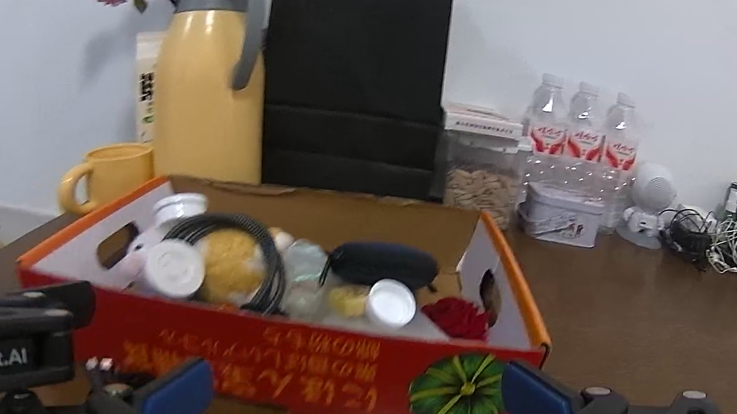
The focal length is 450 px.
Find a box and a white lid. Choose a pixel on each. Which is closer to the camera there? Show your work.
Box: at (305, 369), depth ≈ 22.7 cm
White lid: at (392, 307), depth ≈ 26.2 cm
Compare the depths: 22.7 < 26.2
Closer to the camera: box
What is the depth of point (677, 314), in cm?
40.6
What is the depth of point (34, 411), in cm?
6.8
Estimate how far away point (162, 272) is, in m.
0.261
